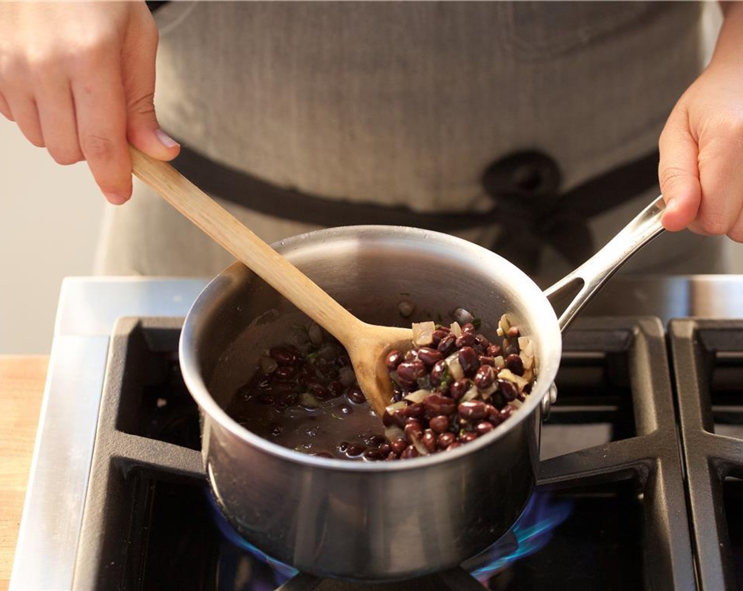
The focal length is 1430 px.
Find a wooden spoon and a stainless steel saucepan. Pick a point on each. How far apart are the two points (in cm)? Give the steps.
Wooden spoon: at (283, 278), depth ≈ 65.7 cm
Stainless steel saucepan: at (380, 491), depth ≈ 57.8 cm
Gap in the image plane ≈ 9.8 cm
Depth gap = 65.7 − 57.8 = 7.9 cm
Straight-line distance = √(gap in the image plane² + depth gap²) = √(9.8² + 7.9²) = 12.6 cm
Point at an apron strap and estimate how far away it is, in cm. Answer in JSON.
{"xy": [503, 184], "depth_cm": 87.9}
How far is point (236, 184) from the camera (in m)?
0.88
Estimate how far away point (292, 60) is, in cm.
82.9
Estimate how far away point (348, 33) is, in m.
0.82
